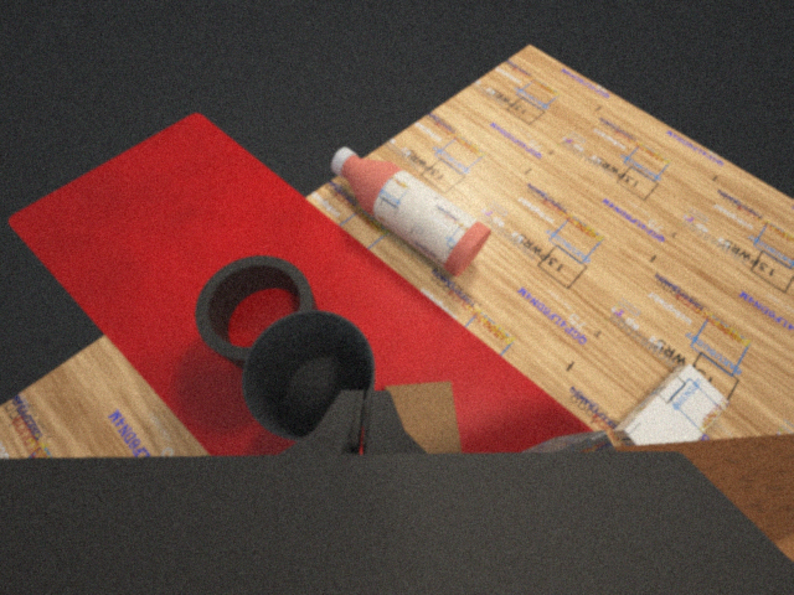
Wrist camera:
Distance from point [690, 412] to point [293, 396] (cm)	35.4
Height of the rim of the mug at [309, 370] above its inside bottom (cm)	10.4
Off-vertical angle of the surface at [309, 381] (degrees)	90
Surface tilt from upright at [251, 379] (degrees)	1
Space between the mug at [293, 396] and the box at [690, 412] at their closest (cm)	21.8
